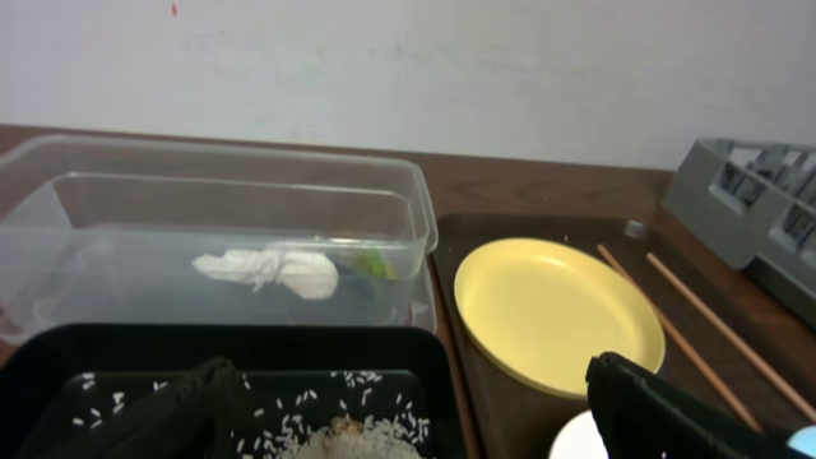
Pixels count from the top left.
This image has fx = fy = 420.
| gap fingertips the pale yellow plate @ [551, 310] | 12.8 inches |
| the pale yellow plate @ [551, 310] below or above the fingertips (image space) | above |
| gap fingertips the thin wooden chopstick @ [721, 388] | 14.4 inches |
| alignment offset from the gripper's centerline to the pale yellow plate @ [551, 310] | right 5.2 inches, down 6.6 inches |
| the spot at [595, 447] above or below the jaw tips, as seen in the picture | below |
